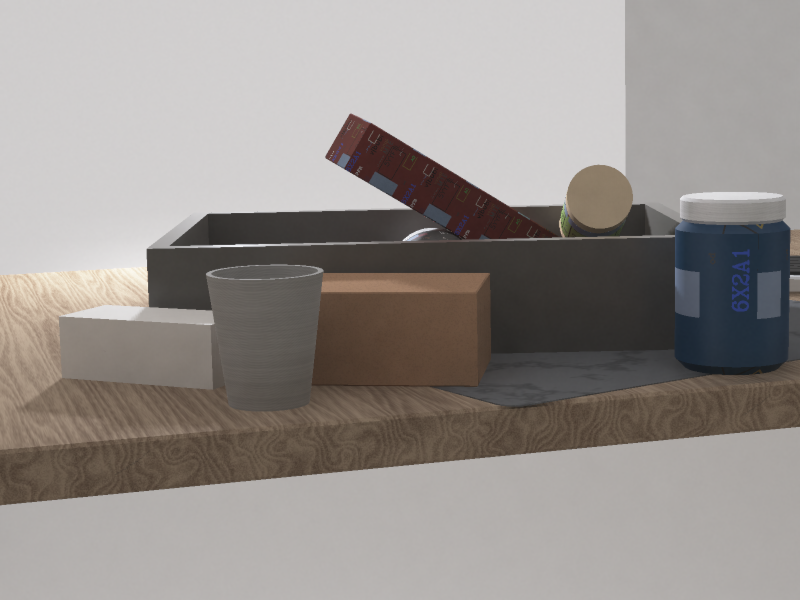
Q1. Give the depth of the block at 141,346 relative to the camera. (Unit: cm) A rough figure will do. Tell me briefly.
A1. Around 98 centimetres.

Q2. Quick one: the bottle at 596,203 nearer the lens than the cup at 266,333? Answer yes or no.
A2. no

Q3. The jar at 732,283 and the cup at 266,333: distance? (Unit: cm) A rough figure will do. Answer in a sentence.
A3. I'd say 28 centimetres.

Q4. I'd like the distance from the camera to the jar at 732,283. (Unit: cm) A rough figure will do. Tell me briefly.
A4. Somewhere near 95 centimetres.

Q5. Are the camera and pixel 283,218 less than 200 centimetres apart? Answer yes or no.
A5. yes

